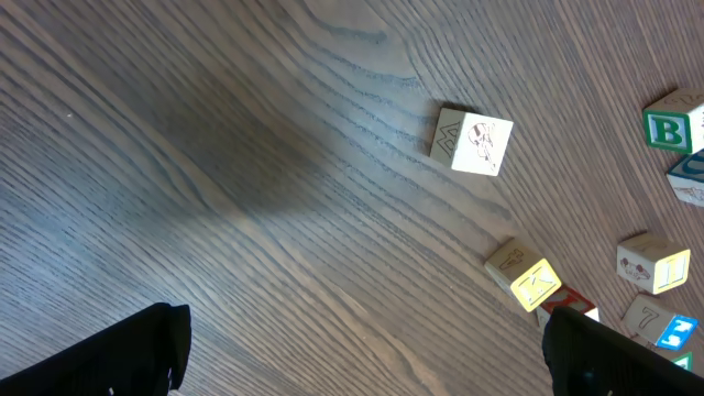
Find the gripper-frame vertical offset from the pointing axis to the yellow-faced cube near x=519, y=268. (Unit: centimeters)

It's 6.9 cm down.

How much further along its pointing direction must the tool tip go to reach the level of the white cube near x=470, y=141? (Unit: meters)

That'd be 0.111 m.

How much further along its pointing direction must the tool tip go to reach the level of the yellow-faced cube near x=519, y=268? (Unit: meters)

That'd be 0.115 m.

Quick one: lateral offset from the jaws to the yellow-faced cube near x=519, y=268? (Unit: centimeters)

Close to 10.8 cm right.

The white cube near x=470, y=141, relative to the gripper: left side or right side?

Right, as far as I can tell.

